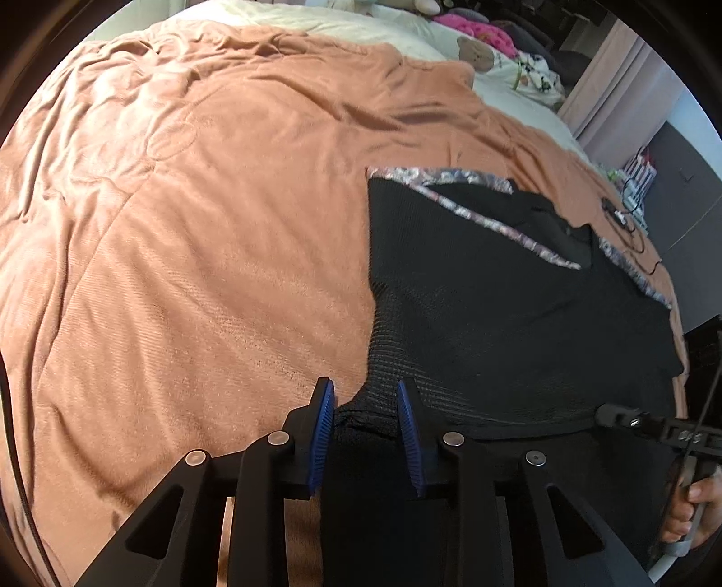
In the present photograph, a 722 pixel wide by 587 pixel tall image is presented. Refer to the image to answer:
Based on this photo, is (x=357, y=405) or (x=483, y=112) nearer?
(x=357, y=405)

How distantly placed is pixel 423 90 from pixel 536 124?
1.683 feet

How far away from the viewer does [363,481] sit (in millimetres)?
114

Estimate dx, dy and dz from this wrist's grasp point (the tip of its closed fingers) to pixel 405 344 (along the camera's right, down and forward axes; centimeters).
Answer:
(2.4, -1.7, 1.9)

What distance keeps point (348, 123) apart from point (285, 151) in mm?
82

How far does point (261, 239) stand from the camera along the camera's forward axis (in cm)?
16.3

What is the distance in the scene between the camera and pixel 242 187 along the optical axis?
17.8 centimetres

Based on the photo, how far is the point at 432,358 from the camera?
0.496 ft

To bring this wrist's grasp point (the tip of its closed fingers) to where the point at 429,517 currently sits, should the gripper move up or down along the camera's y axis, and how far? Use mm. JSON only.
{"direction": "down", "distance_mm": 69}

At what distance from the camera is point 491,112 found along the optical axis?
1.374 ft

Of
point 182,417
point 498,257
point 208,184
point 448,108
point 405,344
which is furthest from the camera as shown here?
point 448,108

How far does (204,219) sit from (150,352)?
96 mm

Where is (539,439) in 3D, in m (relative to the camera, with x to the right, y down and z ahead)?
(0.121, 0.086, 0.146)

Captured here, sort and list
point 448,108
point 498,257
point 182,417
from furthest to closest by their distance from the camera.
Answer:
point 448,108
point 498,257
point 182,417

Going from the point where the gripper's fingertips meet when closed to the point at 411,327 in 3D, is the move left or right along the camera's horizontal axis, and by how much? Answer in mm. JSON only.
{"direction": "right", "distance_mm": 28}

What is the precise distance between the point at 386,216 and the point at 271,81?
26.3cm

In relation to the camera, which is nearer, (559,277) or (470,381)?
(470,381)

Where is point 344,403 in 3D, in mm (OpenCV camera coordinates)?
(-9, 45, 131)

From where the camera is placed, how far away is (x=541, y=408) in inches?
6.06

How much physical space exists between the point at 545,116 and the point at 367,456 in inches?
48.95

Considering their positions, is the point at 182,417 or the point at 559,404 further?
the point at 559,404

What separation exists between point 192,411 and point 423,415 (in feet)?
0.340

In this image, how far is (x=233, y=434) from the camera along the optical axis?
0.357 ft

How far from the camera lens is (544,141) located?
17.85 inches

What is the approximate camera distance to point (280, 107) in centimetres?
22.3

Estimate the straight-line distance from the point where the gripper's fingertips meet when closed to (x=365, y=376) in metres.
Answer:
0.011

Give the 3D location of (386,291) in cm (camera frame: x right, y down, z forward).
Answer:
(1.5, -1.2, 16.5)
